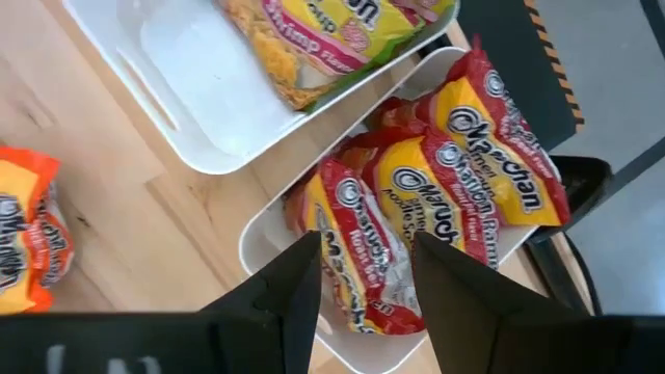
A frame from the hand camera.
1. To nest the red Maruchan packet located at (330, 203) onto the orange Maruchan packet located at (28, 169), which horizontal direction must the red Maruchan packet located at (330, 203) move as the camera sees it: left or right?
Left
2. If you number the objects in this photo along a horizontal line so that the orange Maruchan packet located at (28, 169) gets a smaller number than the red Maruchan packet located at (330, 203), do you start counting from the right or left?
Left
